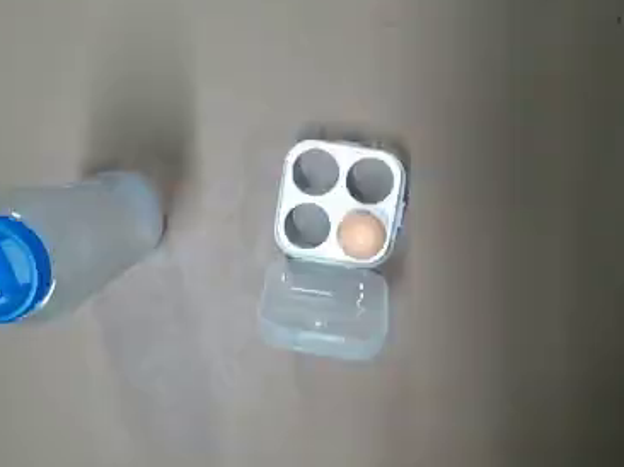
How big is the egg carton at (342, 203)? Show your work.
Real size ≈ 10.8 cm
Edge pixels: (278, 194), (401, 212)
Size in pixels = √((401 − 278)² + (212 − 194)²) = 124 px
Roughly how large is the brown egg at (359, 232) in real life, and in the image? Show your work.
Real size ≈ 4.1 cm
Edge pixels: (344, 218), (378, 251)
Size in pixels = √((378 − 344)² + (251 − 218)²) = 47 px
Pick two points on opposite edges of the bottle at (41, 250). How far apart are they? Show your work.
Real size ≈ 8.5 cm
Edge pixels: (30, 188), (54, 315)
Size in pixels = √((54 − 30)² + (315 − 188)²) = 129 px
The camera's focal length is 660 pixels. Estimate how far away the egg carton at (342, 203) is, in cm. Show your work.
Distance from the camera = focal length × real size ÷ size in pixels = 660 × 10.8 ÷ 124 = 57.5 cm
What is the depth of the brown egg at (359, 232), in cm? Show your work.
Distance from the camera = focal length × real size ÷ size in pixels = 660 × 4.1 ÷ 47 = 57.6 cm
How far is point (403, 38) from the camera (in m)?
0.566
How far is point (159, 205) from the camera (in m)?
0.607
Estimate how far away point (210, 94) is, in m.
0.586
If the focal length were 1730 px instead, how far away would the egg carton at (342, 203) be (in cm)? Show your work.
Distance from the camera = focal length × real size ÷ size in pixels = 1730 × 10.8 ÷ 124 = 150.7 cm
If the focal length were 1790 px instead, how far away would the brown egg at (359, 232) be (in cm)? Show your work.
Distance from the camera = focal length × real size ÷ size in pixels = 1790 × 4.1 ÷ 47 = 156.1 cm
